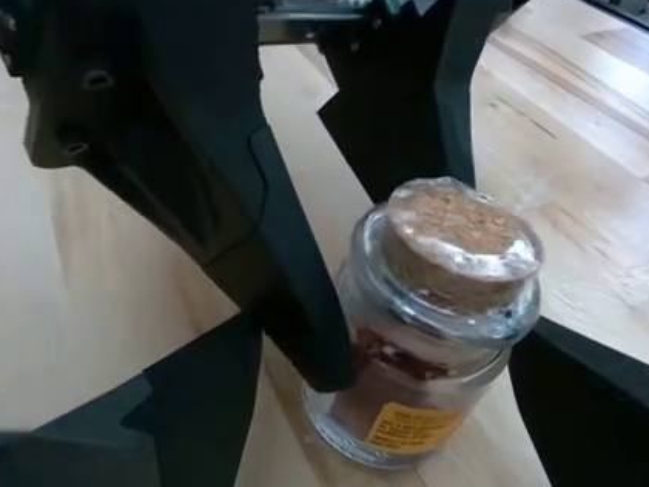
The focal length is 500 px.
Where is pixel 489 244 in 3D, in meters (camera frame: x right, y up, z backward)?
(0.030, 0.000, -0.090)

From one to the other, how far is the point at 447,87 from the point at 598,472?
94 millimetres

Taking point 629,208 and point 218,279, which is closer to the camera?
point 218,279

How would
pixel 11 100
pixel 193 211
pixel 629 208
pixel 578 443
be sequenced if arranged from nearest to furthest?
1. pixel 578 443
2. pixel 193 211
3. pixel 629 208
4. pixel 11 100

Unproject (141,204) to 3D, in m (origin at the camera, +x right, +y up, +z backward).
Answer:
(-0.041, 0.009, -0.115)

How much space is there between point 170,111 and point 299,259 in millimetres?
35

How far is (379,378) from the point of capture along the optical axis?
98 mm

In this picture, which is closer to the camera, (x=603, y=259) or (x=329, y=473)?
(x=329, y=473)

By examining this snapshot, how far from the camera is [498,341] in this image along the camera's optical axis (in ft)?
0.28

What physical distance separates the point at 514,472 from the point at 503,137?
0.16m

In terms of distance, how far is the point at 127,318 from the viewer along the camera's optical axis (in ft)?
0.50

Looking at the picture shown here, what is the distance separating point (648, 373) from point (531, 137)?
18.0cm

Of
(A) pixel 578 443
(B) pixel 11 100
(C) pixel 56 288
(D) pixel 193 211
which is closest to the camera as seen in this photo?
(A) pixel 578 443

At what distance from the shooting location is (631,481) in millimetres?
65

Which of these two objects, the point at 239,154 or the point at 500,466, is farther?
the point at 500,466

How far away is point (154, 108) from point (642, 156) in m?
0.22

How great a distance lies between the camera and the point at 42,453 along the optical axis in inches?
1.63

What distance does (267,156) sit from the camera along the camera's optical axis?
94 mm

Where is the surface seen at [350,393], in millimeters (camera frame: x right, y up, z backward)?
(6, -32, -106)

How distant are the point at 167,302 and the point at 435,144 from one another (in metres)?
0.09

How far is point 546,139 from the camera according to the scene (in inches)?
9.09

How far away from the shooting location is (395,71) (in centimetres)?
13.5

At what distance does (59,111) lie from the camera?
0.09 metres
